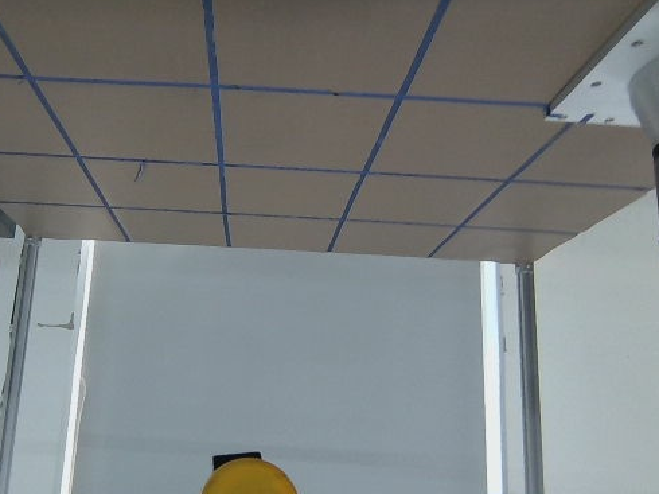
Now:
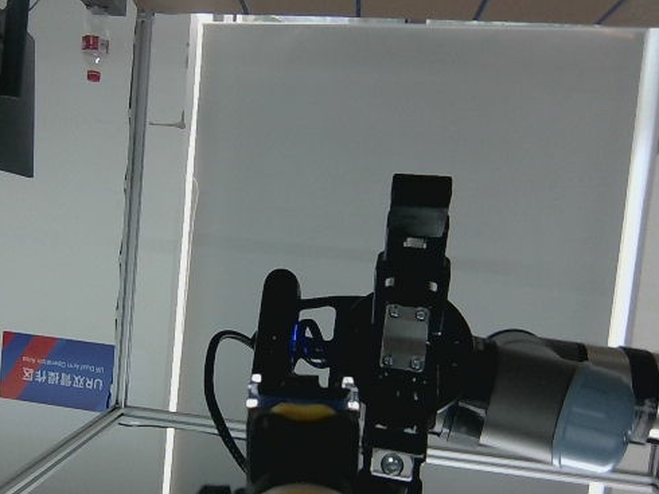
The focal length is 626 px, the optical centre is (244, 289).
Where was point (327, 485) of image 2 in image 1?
out of view
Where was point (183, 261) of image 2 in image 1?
[67, 464]
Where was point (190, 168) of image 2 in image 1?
[77, 367]
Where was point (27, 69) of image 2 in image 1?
out of view
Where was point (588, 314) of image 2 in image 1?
out of view
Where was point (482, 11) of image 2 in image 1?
[333, 245]
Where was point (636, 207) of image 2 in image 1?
[494, 400]
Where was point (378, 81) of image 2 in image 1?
[258, 287]
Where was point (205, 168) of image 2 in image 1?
[93, 367]
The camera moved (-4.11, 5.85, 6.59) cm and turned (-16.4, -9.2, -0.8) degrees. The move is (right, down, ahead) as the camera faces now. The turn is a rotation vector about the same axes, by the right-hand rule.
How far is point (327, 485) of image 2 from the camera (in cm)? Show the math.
Match in image 1: out of view, so can't triangulate
Depth by eye ≈ 14.8 cm
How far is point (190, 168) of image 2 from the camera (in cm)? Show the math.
Match in image 1: (77, 367)
Lens distortion: small
With the camera's turn undone = (77, 367) rotated by (16.4, 9.2, 0.8) degrees = (181, 185)
Disparity in y = 185 - 168 = 17 px
Pixels from centre = 185 - 289 = -104 px
Depth = (focal length · move down - pixels from centre · move ahead) / disparity = (626 · 5.85 - (-104) · 6.59) / 17 = (3662.1 - (-685.36)) / 17 = 4347.46 / 17 = 255.7 cm
